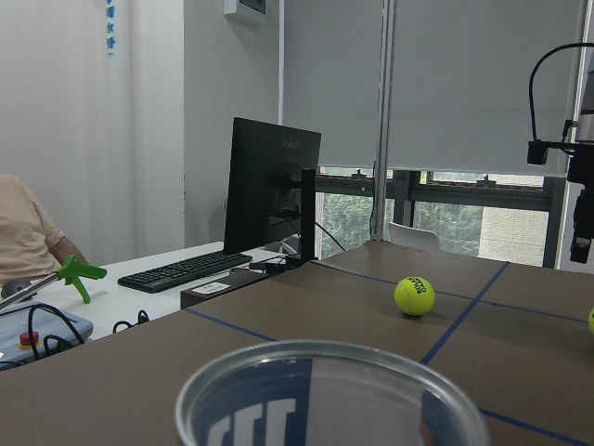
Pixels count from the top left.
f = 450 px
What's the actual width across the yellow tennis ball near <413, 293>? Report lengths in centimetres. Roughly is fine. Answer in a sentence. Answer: The span of the yellow tennis ball near <413, 293> from edge to edge is 7 centimetres.
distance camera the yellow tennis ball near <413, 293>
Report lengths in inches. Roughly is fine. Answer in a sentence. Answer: The yellow tennis ball near <413, 293> has a depth from the camera of 30 inches.
